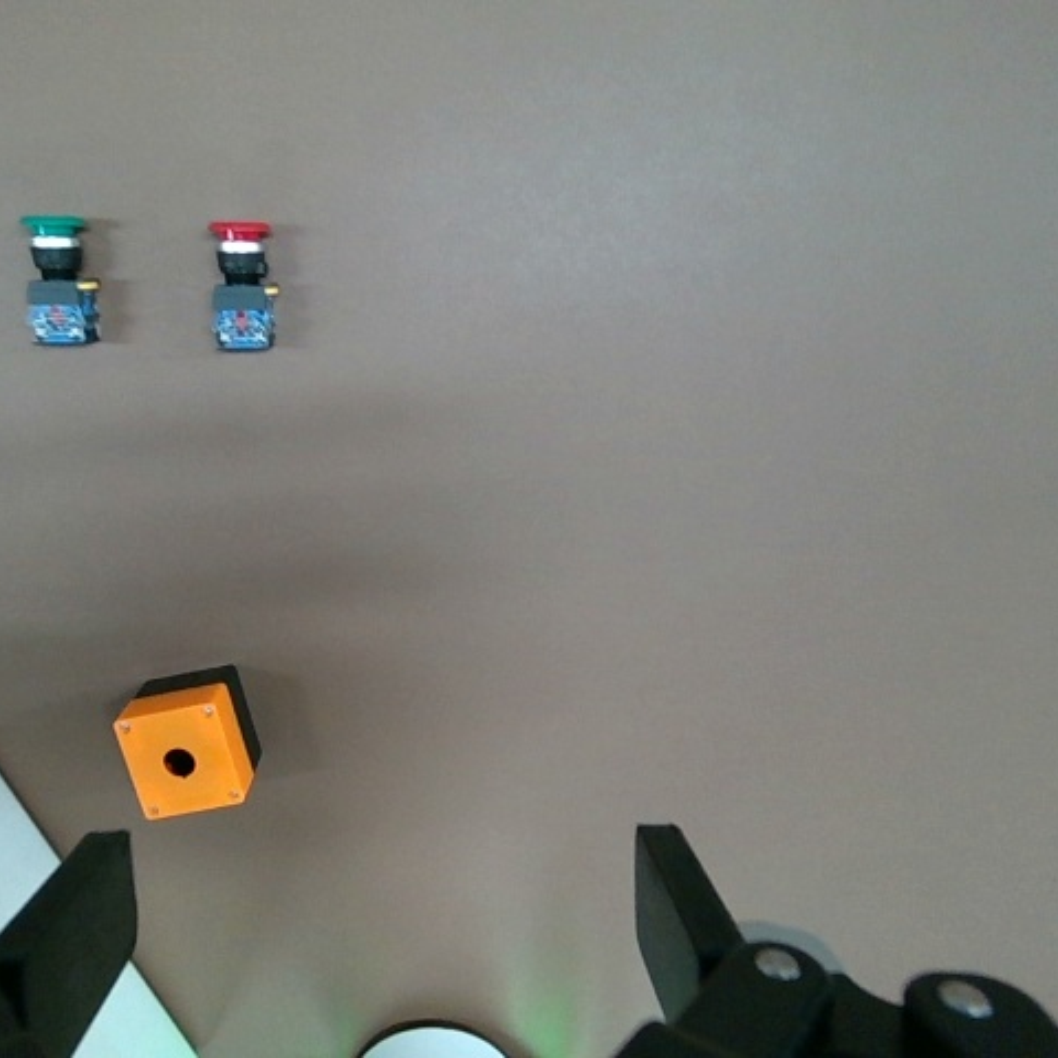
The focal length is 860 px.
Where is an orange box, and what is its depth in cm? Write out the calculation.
Position in the image: (188, 743)
Edges: (175, 677), (200, 809)
Size in pixels = √((200 - 175)² + (809 - 677)²) = 134 px
Real size ≈ 9.5 cm
Distance = focal length · real size / size in pixels = 860 · 9.5 / 134 = 61.0 cm
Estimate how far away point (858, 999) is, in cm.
10.6
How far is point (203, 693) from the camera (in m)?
0.59
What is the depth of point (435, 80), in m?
0.53
